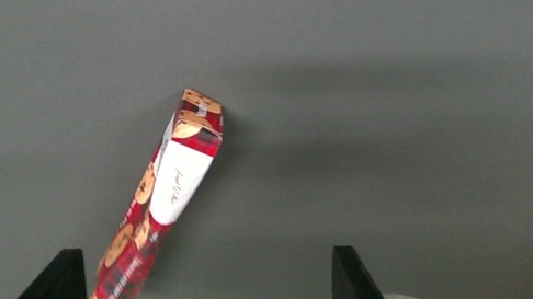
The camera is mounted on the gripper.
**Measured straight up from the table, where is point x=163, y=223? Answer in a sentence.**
Measured up from the table, point x=163, y=223 is at 0.092 m.

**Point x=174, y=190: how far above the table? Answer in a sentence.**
Point x=174, y=190 is 0.089 m above the table.

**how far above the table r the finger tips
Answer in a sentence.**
The tool tip's height over the table is 0.272 m.

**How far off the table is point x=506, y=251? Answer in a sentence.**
Measured up from the table, point x=506, y=251 is at 0.000 m.

